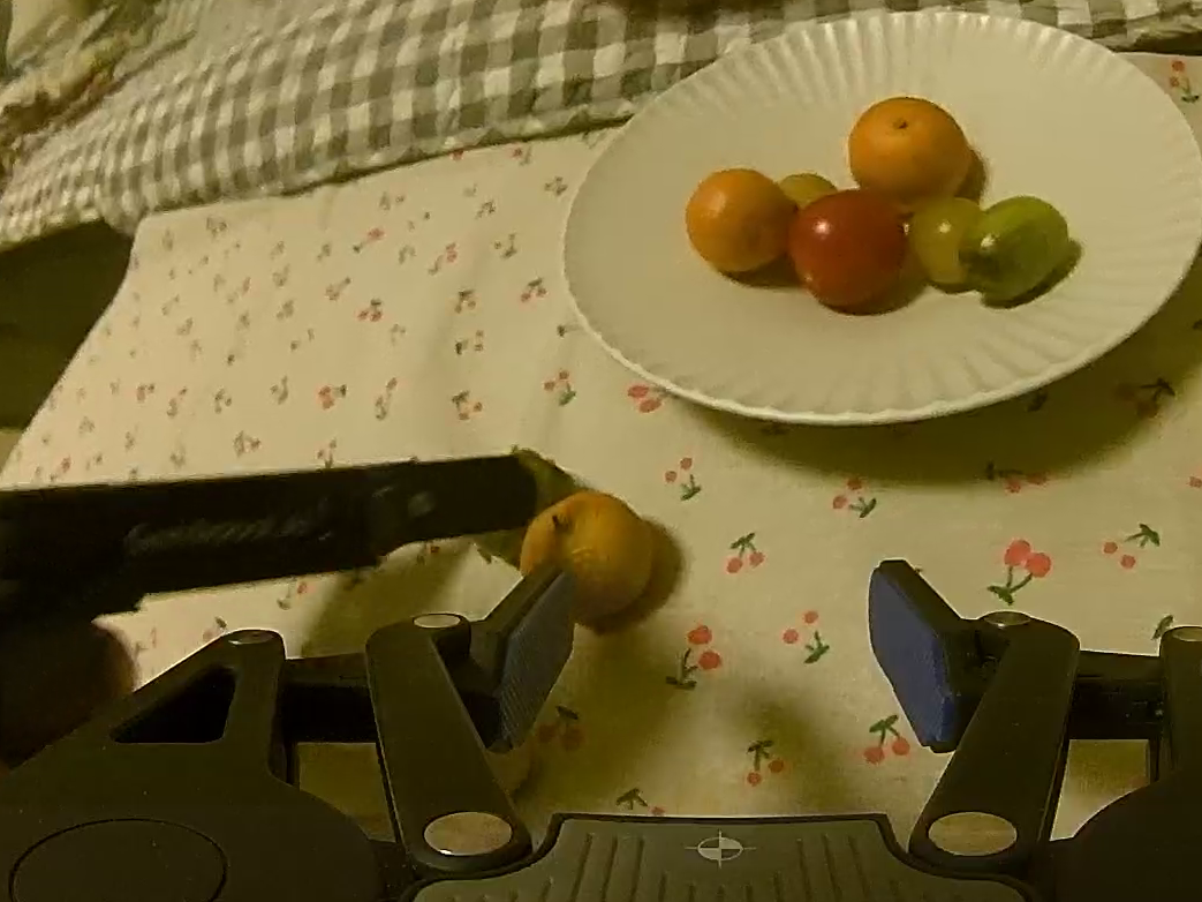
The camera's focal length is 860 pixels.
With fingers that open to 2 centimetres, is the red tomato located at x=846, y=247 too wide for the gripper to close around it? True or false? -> True
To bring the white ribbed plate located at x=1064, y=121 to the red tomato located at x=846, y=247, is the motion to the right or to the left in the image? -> Left
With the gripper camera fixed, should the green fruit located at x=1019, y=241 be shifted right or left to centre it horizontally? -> Left
